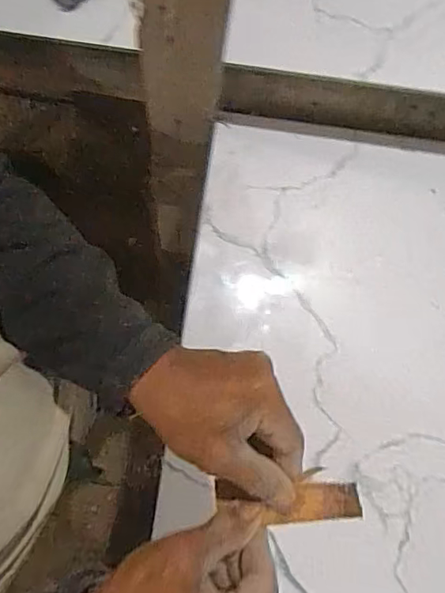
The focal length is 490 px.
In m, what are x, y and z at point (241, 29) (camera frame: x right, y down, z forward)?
(0.024, -0.335, 0.572)

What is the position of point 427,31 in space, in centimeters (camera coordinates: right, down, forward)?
(26.0, -33.8, 59.4)

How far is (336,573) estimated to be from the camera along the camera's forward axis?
56.5 centimetres

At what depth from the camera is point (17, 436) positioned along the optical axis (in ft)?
1.21

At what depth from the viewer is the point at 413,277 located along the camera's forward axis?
63.7cm

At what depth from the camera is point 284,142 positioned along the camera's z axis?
667 mm

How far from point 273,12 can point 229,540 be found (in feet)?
1.87

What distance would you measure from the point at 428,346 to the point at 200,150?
16.20 inches

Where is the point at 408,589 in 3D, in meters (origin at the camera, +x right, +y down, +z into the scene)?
(0.179, 0.278, 0.563)

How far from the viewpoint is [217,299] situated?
2.036 feet

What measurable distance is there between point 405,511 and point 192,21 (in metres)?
0.55

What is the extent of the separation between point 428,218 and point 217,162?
11.12 inches

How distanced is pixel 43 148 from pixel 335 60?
0.47 m

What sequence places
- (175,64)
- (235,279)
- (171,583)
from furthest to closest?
(235,279) → (175,64) → (171,583)

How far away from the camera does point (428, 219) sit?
0.65 metres

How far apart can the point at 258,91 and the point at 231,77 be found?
47 millimetres

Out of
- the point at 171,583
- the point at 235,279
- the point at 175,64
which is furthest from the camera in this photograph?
the point at 235,279

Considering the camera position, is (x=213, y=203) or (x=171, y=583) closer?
(x=171, y=583)

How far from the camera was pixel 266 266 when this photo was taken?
63.1cm

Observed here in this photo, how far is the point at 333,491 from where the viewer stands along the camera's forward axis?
14.10 inches

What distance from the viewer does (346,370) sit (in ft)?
2.00

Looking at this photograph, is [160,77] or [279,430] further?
[160,77]

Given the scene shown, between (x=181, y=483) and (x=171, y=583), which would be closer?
(x=171, y=583)
